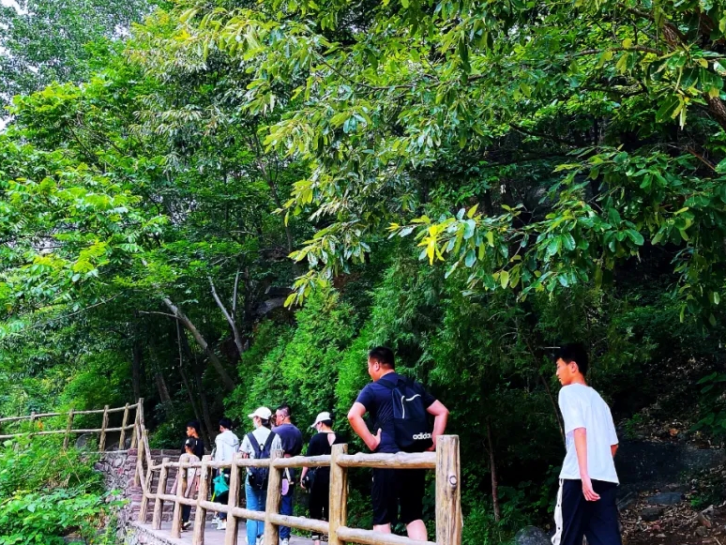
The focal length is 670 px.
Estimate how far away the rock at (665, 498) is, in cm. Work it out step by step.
Opposite edges: (647, 499), (682, 497)
Actual span ≈ 38.8 cm
Span in the image = sqrt((682 - 647)^2 + (499 - 497)^2) = 35 px
Distance from the camera = focal length * actual span / span in the image = 670 * 38.8 / 35 = 742.7 cm
